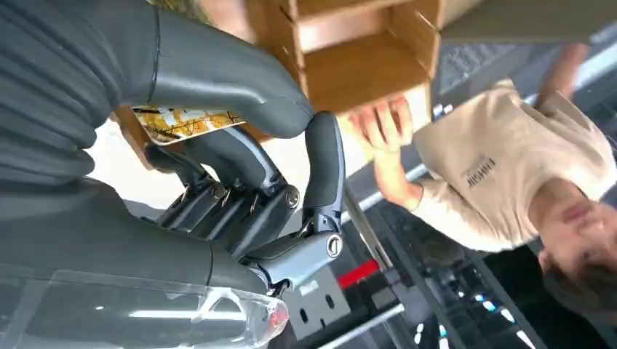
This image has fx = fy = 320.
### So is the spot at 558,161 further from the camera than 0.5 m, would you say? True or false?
true

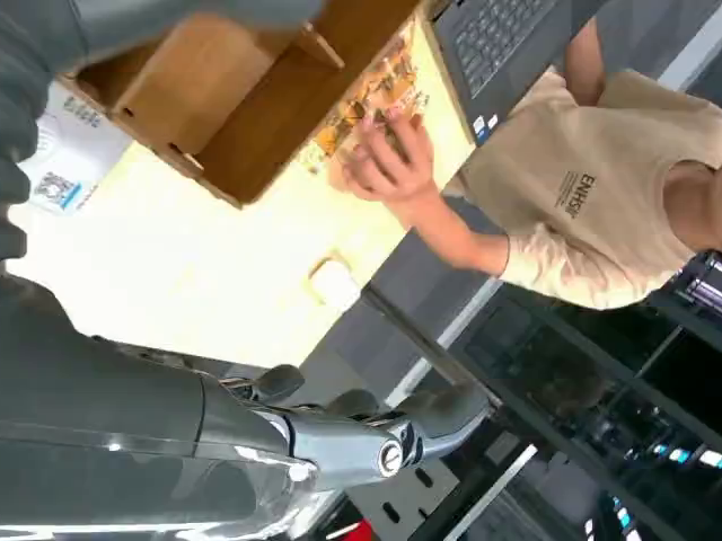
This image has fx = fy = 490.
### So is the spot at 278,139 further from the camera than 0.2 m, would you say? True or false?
true

